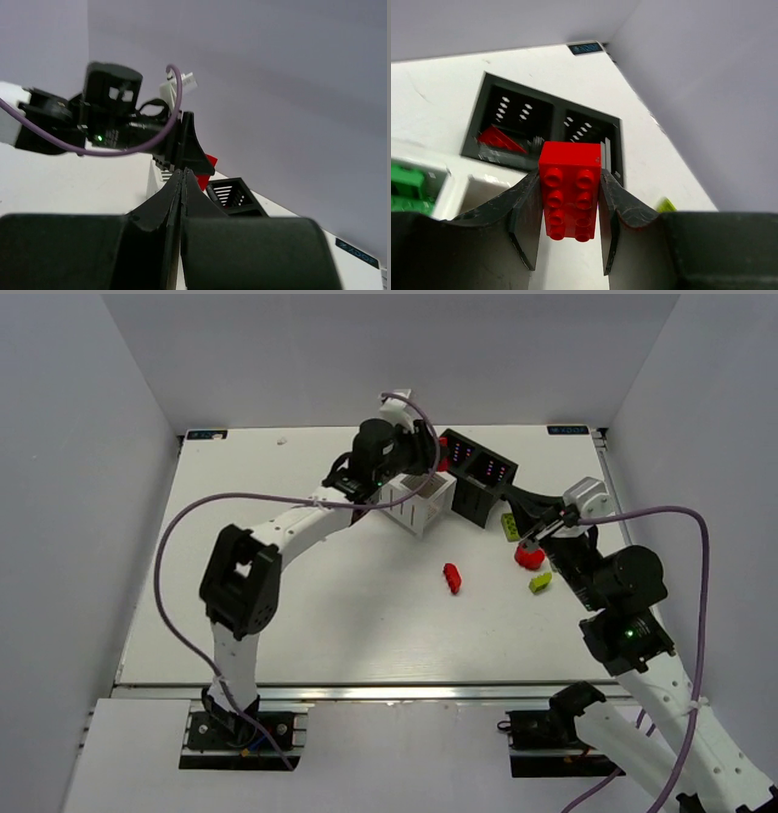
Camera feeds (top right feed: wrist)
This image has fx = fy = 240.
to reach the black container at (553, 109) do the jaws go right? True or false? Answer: false
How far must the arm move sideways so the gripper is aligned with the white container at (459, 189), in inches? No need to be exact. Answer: 4 in left
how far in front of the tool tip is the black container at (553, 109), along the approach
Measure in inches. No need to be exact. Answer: 6 in
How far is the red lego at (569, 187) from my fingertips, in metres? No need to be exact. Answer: 0.02 m
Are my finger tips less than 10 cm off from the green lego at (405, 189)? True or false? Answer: false
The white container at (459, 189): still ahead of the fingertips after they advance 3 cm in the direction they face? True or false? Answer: false
